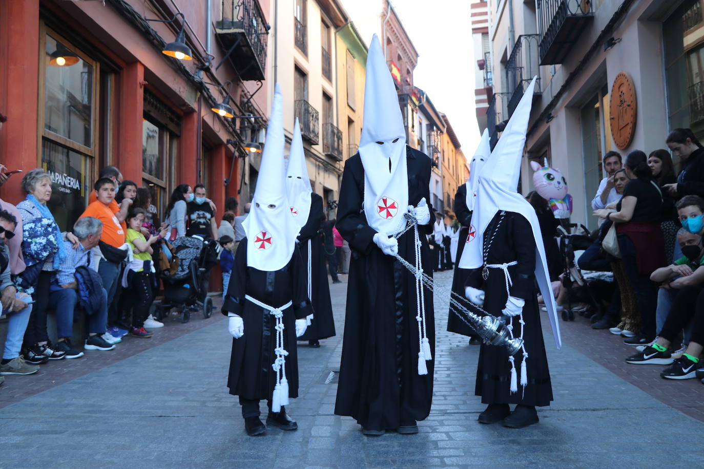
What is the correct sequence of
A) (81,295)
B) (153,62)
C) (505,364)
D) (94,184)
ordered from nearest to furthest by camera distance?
(505,364)
(81,295)
(94,184)
(153,62)

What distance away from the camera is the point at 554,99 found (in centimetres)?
1378

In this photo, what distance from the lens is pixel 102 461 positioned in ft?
11.6

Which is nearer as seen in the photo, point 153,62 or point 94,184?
point 94,184

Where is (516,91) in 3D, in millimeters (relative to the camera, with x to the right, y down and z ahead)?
(4139, -3596, 16078)

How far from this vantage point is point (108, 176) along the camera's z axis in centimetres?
780

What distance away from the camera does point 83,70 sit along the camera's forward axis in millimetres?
8977

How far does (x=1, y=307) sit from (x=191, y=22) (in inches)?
321

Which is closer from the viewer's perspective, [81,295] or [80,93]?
[81,295]

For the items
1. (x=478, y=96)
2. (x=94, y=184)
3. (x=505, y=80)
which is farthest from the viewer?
(x=478, y=96)

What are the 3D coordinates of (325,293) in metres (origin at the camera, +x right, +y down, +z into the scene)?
(-0.32, 0.69, 7.49)

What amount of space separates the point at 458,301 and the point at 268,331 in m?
3.28

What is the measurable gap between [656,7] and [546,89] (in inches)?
268

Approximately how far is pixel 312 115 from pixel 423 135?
952 inches

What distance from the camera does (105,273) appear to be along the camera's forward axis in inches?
296

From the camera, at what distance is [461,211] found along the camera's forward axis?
25.3ft

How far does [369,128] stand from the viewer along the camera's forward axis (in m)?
4.14

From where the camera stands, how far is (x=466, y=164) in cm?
7181

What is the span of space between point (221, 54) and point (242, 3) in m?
1.23

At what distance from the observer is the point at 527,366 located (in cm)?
417

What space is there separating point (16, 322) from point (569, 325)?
265 inches

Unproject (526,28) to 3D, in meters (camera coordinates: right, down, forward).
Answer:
(4.47, -5.27, 16.33)

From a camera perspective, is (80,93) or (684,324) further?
(80,93)
